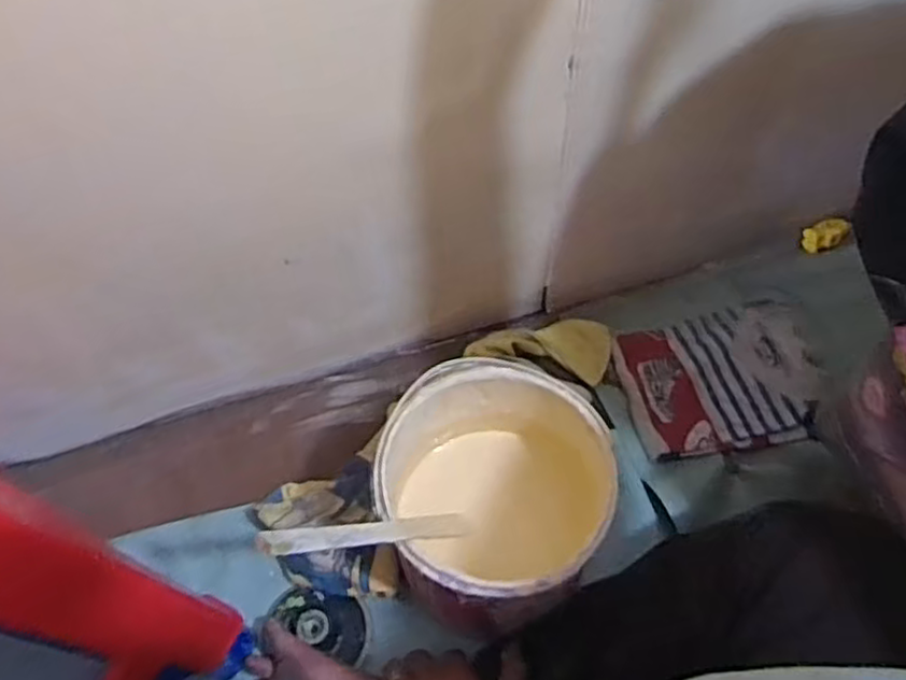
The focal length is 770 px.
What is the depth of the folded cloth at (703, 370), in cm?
82.1
